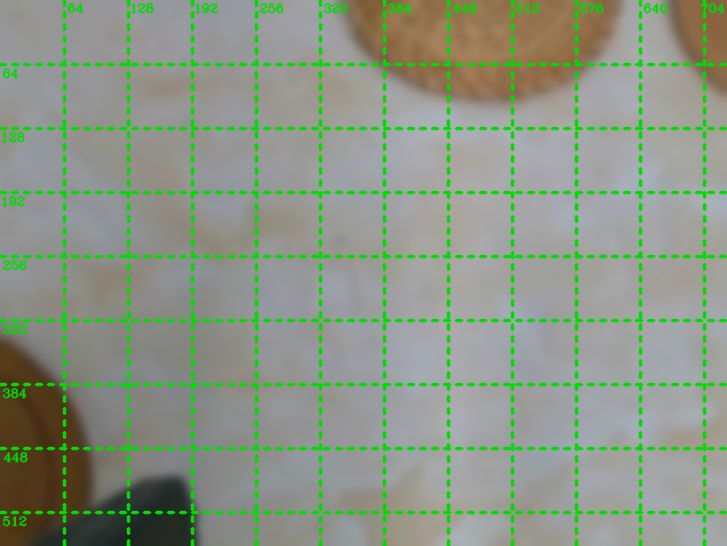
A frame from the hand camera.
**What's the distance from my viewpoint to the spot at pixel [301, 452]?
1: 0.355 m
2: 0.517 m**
1

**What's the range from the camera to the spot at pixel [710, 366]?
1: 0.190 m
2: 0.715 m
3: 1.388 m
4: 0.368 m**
4

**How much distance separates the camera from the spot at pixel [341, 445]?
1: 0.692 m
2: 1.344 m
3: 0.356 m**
3

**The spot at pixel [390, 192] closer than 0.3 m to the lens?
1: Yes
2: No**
2

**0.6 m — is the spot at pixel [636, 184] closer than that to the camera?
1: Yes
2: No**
1

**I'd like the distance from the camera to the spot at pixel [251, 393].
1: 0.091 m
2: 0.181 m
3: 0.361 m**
3

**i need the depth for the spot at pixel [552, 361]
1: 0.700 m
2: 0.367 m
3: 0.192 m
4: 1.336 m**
2

